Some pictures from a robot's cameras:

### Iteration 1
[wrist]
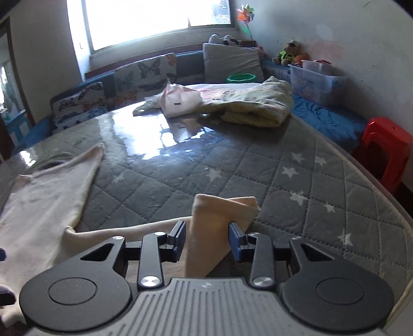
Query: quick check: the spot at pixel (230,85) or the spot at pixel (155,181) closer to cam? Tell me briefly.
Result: It looks like the spot at pixel (155,181) is nearer.
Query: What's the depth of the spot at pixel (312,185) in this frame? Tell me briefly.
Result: Estimated at 21.6 centimeters.
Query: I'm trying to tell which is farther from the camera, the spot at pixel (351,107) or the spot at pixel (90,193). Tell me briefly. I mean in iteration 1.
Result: The spot at pixel (351,107), it's more distant.

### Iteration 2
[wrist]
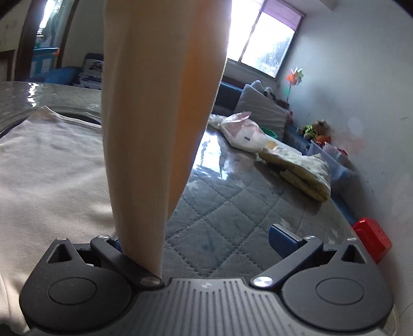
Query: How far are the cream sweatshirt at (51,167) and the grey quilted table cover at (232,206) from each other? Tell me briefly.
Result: Looks like 24.0 centimeters.
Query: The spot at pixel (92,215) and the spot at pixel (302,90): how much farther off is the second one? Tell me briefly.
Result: That's about 184.1 centimeters.
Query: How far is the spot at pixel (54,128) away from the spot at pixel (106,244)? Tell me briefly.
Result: roughly 29.7 centimeters
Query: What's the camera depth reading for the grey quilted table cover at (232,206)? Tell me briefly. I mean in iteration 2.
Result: It's 24.8 centimeters away.
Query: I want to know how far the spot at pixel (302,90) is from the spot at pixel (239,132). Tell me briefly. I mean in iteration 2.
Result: That's roughly 219.2 centimeters.
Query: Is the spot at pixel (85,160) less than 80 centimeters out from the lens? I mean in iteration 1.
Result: yes
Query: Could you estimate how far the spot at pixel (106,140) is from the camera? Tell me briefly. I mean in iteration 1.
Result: That's 37.6 centimeters.
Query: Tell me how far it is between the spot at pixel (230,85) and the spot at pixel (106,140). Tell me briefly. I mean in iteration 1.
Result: That's roughly 41.6 centimeters.
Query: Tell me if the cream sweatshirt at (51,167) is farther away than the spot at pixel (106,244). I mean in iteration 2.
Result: yes
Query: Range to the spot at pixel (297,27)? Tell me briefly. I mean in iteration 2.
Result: Its depth is about 202.8 centimeters.
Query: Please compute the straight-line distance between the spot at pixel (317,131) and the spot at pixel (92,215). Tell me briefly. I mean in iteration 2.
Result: About 202.9 centimeters apart.
